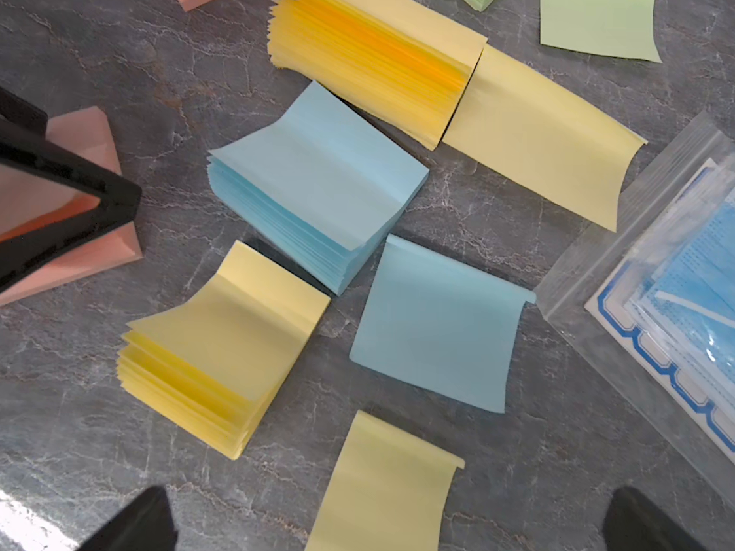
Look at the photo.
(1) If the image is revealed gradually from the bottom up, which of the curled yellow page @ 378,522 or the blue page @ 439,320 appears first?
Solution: the curled yellow page
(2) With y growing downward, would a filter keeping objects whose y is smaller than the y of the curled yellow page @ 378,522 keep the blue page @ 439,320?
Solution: yes
